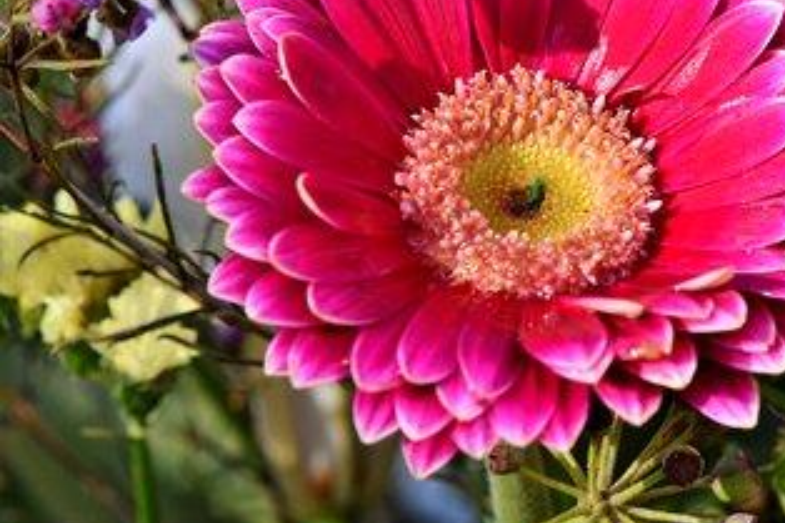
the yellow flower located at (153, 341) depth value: 17.9 in
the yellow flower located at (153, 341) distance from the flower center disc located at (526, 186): 2.8 in
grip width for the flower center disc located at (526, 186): 1.4 in
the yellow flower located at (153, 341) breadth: 0.6 in
